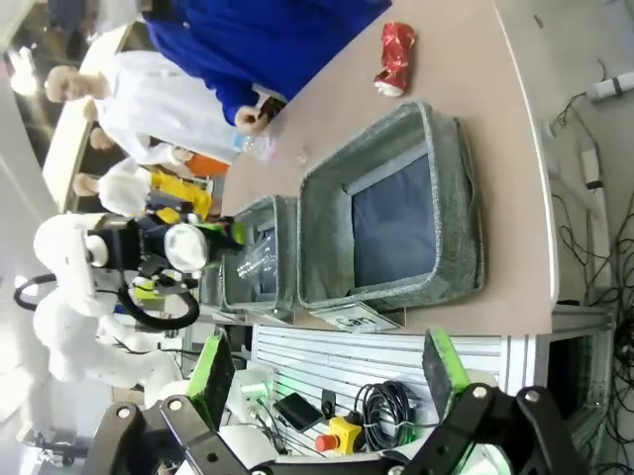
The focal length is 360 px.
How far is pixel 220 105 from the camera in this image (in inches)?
52.18

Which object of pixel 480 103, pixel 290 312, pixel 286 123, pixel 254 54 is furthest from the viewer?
pixel 286 123

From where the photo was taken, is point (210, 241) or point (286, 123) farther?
point (286, 123)

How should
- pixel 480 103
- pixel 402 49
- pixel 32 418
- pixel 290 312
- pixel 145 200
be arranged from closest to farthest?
pixel 480 103, pixel 402 49, pixel 290 312, pixel 145 200, pixel 32 418

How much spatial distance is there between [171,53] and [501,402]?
1026mm

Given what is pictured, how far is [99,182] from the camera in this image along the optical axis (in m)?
2.36

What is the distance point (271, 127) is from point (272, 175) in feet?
0.58

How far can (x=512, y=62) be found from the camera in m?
0.35

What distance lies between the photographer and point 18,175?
2768 millimetres

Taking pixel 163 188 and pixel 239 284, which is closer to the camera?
pixel 239 284

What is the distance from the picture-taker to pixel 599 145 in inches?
38.33

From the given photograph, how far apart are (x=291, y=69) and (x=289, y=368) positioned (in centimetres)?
84.4

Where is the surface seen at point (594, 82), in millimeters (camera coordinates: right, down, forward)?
(1052, -619, 961)

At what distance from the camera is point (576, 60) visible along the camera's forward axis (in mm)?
1023

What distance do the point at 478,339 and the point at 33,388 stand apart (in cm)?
509.5

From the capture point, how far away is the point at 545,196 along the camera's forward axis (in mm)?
313

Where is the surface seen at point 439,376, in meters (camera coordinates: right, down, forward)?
(0.043, 0.047, 0.116)

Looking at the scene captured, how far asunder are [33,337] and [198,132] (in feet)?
13.87

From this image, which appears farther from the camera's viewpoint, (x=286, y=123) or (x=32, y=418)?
(x=32, y=418)

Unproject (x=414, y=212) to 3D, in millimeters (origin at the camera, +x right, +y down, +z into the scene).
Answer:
(130, -45, 470)

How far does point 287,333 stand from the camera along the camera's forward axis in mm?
1046

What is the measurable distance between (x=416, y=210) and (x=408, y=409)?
355 mm

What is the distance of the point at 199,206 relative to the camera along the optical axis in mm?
2764
